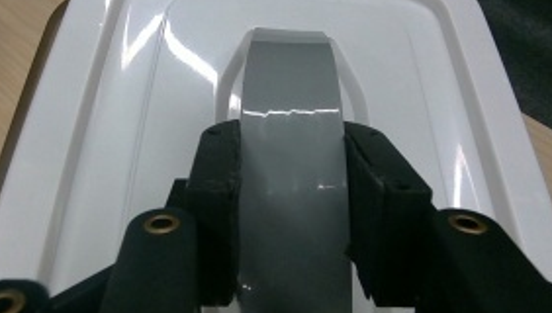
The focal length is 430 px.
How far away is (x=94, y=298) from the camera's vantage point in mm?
67

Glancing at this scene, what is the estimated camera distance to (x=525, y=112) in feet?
4.289

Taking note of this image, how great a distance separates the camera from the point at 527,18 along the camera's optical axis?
1.528 meters

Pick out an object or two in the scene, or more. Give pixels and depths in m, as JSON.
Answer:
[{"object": "white lid", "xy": [132, 69], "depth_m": 0.195}]

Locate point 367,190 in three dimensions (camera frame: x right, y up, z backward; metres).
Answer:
(0.018, -0.007, -0.085)

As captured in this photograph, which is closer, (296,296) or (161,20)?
(296,296)

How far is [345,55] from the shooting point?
0.718 ft

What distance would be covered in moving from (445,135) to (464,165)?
16mm

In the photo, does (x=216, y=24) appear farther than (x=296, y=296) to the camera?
Yes

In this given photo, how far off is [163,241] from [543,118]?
1487 mm

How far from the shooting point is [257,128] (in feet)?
0.322

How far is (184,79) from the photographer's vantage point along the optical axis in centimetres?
19.8

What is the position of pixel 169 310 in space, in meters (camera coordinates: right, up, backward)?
(-0.013, -0.019, -0.053)

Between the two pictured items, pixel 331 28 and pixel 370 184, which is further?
pixel 331 28

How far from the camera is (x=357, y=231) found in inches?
3.58

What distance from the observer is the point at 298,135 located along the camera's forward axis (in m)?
0.098

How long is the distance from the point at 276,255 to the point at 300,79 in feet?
0.158
